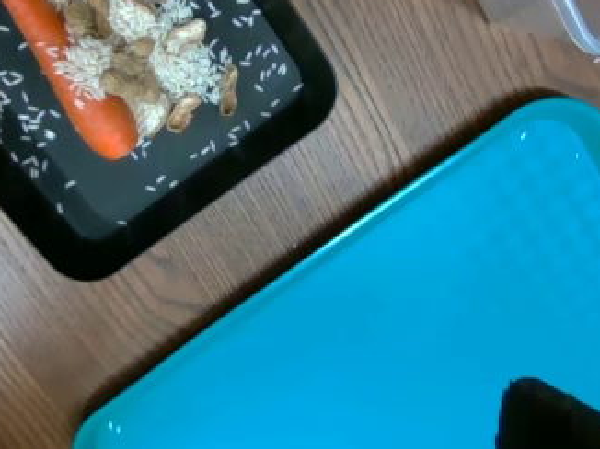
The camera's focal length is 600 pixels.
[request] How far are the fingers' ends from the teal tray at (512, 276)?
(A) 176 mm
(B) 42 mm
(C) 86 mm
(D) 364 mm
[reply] D
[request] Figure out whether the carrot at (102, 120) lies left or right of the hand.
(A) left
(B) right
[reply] A
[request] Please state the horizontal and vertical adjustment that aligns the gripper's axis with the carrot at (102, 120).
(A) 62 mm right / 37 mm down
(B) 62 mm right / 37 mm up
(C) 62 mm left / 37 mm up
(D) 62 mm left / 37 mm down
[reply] D
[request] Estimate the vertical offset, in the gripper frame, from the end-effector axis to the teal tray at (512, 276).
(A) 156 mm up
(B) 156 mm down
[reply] B
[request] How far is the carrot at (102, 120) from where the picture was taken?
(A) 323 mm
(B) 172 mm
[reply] A
